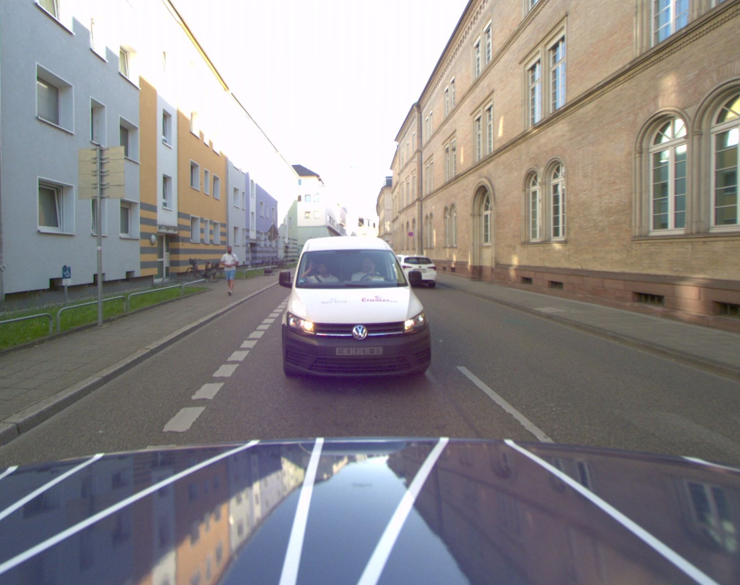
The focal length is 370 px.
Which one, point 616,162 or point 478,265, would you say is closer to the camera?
point 616,162

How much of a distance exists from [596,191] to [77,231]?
14434mm

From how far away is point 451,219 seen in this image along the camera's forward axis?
23.8 metres

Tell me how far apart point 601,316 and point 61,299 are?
13.9m

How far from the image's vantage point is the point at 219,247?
2128cm

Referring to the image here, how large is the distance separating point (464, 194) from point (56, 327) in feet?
64.1

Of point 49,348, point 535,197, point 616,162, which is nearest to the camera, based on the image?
point 49,348

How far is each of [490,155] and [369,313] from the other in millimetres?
16380

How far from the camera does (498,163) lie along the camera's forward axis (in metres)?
16.7

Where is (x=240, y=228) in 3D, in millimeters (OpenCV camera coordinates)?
(-9527, -4620, 25399)

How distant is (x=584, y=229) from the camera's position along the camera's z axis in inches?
449

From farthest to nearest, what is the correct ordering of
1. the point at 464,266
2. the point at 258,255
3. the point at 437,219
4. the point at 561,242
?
the point at 258,255 → the point at 437,219 → the point at 464,266 → the point at 561,242

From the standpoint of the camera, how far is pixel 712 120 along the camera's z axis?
25.4ft

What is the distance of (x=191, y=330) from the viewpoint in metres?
7.36

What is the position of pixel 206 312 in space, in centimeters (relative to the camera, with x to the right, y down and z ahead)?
(-441, 53, 942)

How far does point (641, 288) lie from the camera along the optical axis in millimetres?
9383

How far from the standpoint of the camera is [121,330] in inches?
277

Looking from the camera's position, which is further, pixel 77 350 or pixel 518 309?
pixel 518 309

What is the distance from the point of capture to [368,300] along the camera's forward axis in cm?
466

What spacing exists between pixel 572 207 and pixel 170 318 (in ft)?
38.8

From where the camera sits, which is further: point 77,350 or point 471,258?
point 471,258

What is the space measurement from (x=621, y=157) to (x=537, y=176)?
4.34 metres

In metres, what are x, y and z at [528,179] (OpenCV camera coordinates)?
(5.81, -4.26, 14.35)
